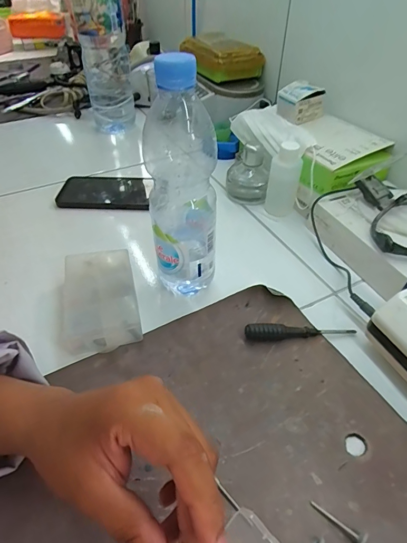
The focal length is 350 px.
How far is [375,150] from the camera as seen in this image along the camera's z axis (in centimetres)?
48.1

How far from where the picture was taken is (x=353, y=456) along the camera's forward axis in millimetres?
289

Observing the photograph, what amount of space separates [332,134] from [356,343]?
322 millimetres

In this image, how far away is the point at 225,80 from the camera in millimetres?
665

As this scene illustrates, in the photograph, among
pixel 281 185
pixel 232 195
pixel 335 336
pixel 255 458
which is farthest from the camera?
pixel 232 195

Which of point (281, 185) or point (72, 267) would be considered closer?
point (72, 267)

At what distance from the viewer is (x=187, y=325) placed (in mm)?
383

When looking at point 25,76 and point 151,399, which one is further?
point 25,76

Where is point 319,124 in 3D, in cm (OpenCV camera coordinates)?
(18.3, -23.4, 56.1)

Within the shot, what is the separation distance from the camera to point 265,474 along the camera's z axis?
11.00 inches

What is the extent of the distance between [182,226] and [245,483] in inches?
10.22

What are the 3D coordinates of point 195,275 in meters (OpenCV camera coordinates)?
(-0.009, 0.004, 0.385)

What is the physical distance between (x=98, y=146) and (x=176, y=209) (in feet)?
1.693

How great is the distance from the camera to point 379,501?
0.266m

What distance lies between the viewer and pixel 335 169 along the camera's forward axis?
472mm

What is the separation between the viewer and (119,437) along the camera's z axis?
0.180m

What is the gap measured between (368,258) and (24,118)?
78.8cm

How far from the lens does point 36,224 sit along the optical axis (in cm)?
55.3

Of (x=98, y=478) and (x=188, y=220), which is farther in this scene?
(x=188, y=220)

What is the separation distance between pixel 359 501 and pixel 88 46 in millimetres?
754

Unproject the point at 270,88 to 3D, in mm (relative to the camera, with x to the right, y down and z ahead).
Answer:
(127, -349, 674)

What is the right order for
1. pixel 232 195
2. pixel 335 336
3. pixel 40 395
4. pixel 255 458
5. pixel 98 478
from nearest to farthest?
pixel 98 478 < pixel 40 395 < pixel 255 458 < pixel 335 336 < pixel 232 195

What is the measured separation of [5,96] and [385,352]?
97.7 cm
